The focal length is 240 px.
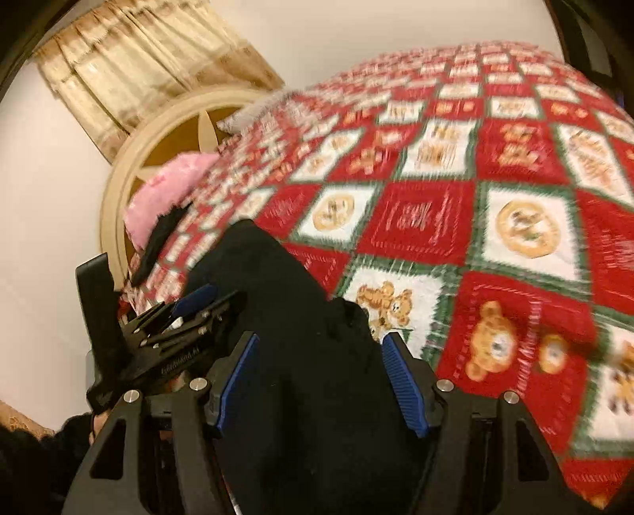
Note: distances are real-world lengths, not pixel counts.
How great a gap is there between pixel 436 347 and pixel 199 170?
1175mm

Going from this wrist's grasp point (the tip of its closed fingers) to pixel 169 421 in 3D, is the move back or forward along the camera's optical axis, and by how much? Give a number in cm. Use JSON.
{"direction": "back", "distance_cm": 7.5}

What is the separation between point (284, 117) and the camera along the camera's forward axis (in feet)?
2.853

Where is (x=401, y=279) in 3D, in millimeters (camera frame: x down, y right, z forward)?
(5, 61, 177)

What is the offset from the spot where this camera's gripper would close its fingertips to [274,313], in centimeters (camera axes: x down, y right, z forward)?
(-0.3, -3.8, 6.6)

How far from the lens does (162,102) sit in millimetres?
1107

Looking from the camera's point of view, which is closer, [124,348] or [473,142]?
[124,348]

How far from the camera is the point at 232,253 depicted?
28.4cm

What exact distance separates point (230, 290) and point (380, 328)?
0.531 ft

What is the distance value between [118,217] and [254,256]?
58.72 inches

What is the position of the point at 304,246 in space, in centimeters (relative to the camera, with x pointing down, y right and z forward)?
(-2.8, -1.6, 26.2)

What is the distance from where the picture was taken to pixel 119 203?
1.089 meters

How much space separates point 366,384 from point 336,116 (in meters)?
0.564

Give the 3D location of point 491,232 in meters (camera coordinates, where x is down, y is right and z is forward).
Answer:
(-0.030, 0.132, 0.151)

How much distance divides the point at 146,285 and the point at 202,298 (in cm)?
49.2

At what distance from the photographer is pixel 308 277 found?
212 mm

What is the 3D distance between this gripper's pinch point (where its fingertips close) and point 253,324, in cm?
9.1

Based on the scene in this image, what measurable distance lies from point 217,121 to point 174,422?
1.912 metres

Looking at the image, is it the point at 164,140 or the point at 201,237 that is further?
the point at 164,140

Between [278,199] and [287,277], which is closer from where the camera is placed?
[287,277]

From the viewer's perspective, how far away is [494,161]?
18.3 centimetres

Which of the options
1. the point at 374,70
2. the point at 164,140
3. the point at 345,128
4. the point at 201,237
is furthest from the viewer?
the point at 164,140

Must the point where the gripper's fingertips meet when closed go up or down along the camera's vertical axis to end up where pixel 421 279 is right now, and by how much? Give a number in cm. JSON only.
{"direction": "up", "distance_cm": 3.2}

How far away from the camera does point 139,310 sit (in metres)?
0.551

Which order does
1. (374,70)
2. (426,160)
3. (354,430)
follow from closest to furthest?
(354,430)
(426,160)
(374,70)

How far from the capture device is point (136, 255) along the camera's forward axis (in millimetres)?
1062

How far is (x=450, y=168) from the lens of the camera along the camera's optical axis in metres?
0.213
